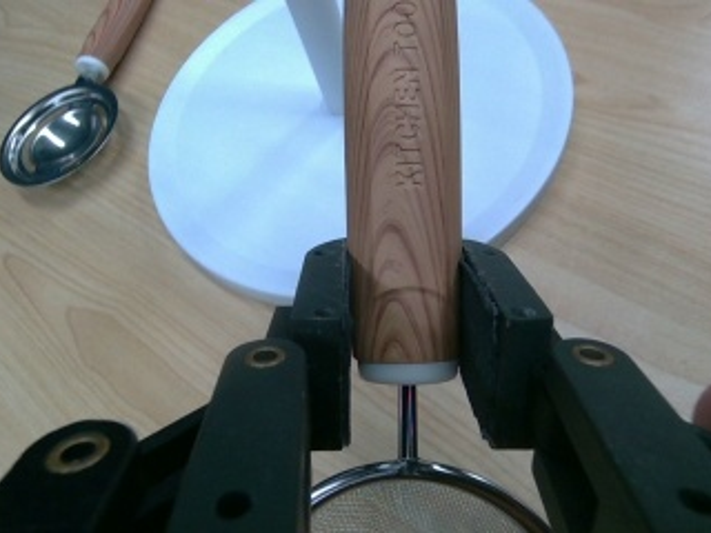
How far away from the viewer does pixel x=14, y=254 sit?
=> 25.7 centimeters.
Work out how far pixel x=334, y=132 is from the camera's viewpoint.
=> 22.8 centimeters.
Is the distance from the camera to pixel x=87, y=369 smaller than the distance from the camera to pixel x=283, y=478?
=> Nope.
